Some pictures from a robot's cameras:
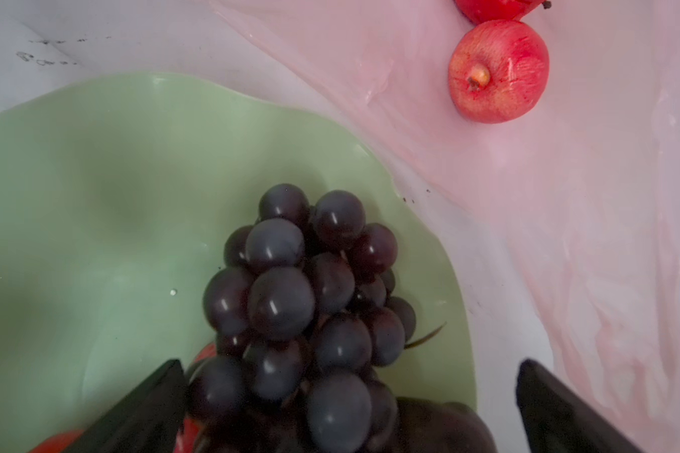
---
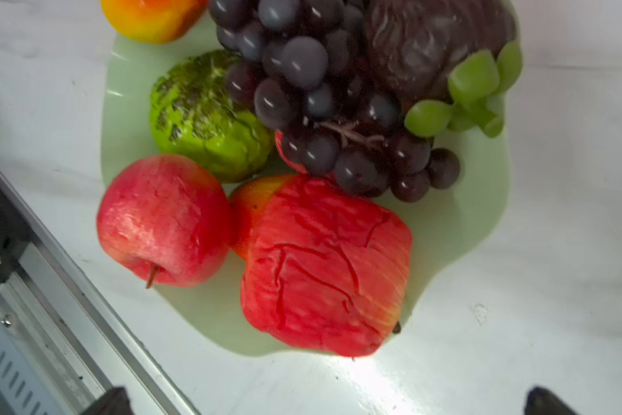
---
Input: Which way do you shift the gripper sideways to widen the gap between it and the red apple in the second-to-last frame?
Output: Left.
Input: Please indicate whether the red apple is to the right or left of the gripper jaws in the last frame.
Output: Left.
